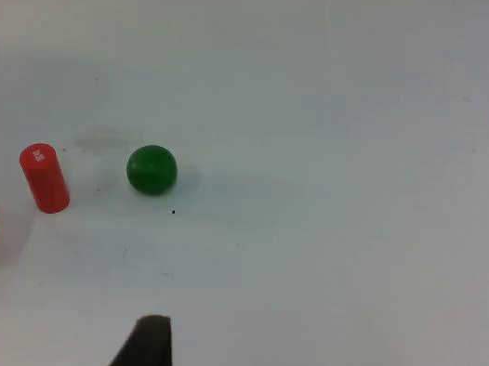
### Would you need to add to the ball @ (x=151, y=164)'s x-coordinate to reach the centre's x?
yes

### To give the ball @ (x=151, y=164) more sideways clearance from the red cylinder @ (x=39, y=161), which way should the ball @ (x=151, y=164) be slid in the image, left or right?
right

